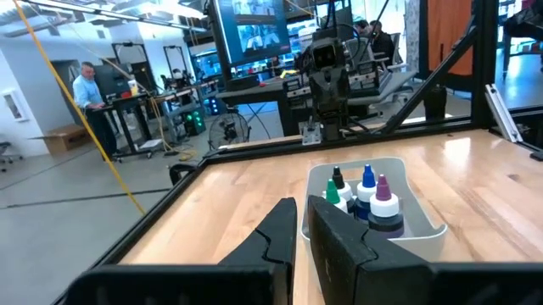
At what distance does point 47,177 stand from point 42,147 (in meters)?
1.432

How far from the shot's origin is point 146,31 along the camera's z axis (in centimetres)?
514.0

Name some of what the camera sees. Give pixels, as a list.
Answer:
- tray (428, 230)

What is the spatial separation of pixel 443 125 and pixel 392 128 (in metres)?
0.125

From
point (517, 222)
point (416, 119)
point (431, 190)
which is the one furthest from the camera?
point (416, 119)

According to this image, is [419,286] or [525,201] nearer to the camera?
[419,286]

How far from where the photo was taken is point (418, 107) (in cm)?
84.8

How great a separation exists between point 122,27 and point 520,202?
6.153 meters

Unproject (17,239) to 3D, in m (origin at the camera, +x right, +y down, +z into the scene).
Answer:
(-2.314, 0.759, 2.461)

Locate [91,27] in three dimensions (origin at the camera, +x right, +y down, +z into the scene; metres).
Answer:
(-3.351, -2.355, 4.996)

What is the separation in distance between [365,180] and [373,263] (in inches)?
10.57

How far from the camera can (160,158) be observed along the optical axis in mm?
4024

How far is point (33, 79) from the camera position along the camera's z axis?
502.7 cm

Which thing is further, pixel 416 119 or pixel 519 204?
pixel 416 119

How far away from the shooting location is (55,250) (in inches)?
84.41

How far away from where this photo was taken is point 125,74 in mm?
4009

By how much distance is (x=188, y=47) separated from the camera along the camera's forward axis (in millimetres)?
5298

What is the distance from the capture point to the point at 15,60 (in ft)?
15.671
